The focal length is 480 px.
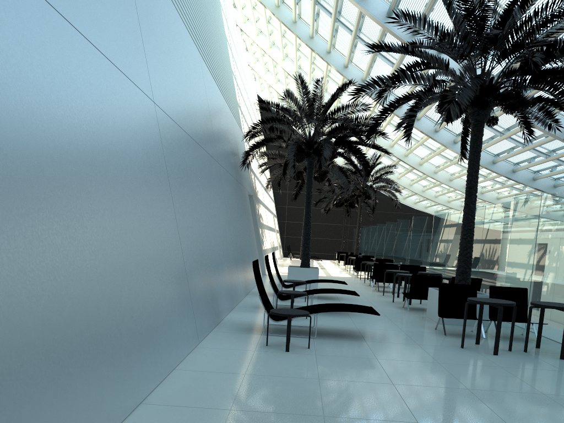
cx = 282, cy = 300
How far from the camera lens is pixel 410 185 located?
32.9 meters

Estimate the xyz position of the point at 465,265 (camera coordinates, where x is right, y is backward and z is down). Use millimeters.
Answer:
(3805, -9976, -741)

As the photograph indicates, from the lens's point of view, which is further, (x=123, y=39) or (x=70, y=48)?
(x=123, y=39)

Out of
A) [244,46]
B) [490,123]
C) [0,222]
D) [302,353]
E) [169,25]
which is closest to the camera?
[0,222]

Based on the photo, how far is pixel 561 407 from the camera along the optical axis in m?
4.84

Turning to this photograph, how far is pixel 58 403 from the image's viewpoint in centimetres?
294

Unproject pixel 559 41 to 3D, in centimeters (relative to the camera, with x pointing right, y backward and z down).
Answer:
(515, -890, -480)

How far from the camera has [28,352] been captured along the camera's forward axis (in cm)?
272

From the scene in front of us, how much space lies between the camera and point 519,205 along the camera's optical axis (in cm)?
934

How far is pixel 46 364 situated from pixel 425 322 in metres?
8.17

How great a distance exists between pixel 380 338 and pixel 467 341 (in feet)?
4.91

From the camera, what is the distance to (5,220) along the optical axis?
270 cm

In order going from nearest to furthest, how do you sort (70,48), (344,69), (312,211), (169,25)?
(70,48), (169,25), (344,69), (312,211)

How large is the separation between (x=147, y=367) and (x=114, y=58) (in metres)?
3.23

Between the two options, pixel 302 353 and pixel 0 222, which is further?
pixel 302 353

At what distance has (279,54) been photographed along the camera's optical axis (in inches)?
1041

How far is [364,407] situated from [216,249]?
555 centimetres

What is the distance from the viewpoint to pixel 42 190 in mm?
3151

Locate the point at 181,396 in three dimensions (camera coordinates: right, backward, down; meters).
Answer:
(-0.94, -4.50, 0.90)

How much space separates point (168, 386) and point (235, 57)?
2091cm

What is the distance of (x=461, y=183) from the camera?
26.9m

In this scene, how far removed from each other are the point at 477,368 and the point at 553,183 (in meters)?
18.4

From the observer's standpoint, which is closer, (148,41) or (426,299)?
(148,41)
